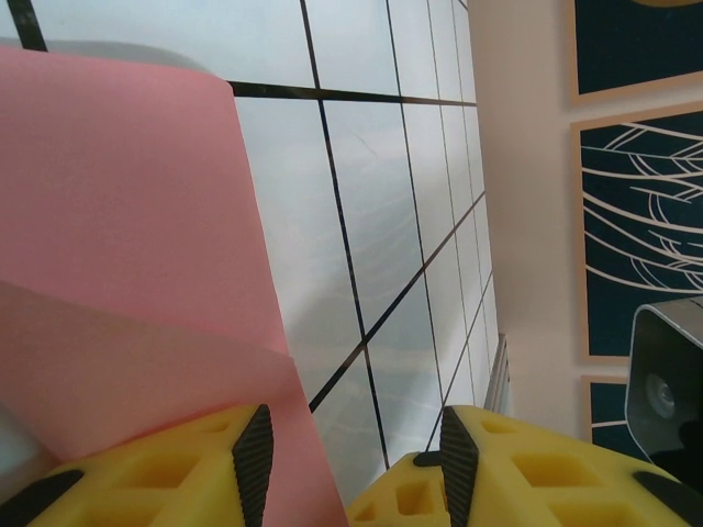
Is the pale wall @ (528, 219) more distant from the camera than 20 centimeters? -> yep
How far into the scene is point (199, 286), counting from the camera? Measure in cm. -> 10.0
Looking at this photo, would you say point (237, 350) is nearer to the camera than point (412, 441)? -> yep
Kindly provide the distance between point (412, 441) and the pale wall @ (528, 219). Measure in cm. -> 41.8
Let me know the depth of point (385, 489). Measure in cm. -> 13.0
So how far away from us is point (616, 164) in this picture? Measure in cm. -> 51.6
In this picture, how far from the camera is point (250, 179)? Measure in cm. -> 11.9
